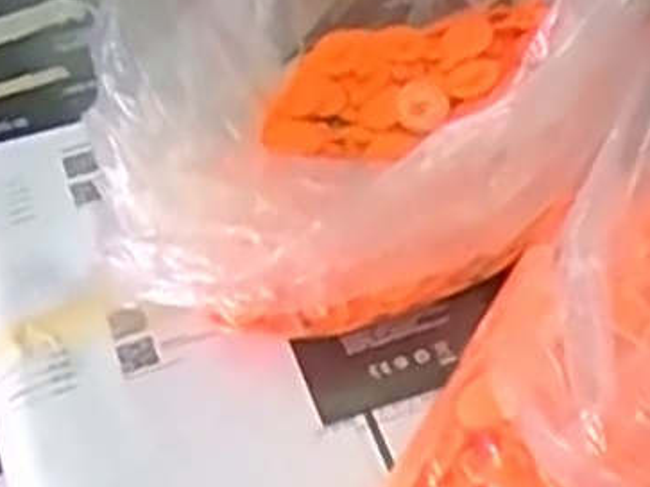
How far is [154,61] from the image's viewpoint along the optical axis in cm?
46.7

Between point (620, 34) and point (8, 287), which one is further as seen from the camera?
point (8, 287)

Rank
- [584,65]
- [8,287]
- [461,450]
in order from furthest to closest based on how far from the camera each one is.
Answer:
[8,287] > [584,65] > [461,450]

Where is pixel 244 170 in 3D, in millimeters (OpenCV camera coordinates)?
(-28, -25, 438)

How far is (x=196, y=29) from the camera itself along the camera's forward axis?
1.531ft

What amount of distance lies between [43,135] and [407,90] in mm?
157

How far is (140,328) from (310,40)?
156 mm

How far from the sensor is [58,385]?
0.445m

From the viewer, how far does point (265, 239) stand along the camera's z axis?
414 millimetres

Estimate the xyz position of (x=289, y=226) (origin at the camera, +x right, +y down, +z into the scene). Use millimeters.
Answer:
(-12, -6, 411)

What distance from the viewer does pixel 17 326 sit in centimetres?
47.0

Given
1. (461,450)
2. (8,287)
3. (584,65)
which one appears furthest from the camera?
(8,287)

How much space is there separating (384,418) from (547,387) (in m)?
0.082

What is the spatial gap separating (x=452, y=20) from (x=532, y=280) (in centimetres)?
18.3

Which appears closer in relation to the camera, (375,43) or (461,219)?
(461,219)

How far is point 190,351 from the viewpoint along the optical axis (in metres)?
0.451

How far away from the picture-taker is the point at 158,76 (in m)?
0.463

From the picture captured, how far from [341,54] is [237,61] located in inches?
2.48

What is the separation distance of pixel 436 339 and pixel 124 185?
124 millimetres

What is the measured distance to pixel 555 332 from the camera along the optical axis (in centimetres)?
37.0

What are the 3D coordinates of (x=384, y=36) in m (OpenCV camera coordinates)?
(0.025, -0.088, 0.533)

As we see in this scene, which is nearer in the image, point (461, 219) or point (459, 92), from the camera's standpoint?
point (461, 219)

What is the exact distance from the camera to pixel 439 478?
1.210 feet
